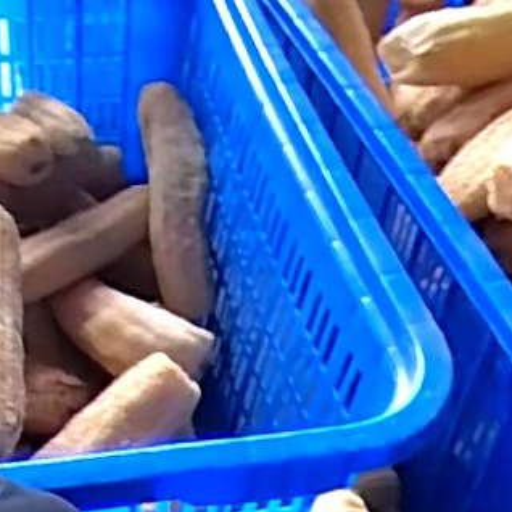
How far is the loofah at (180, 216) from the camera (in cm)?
107.0
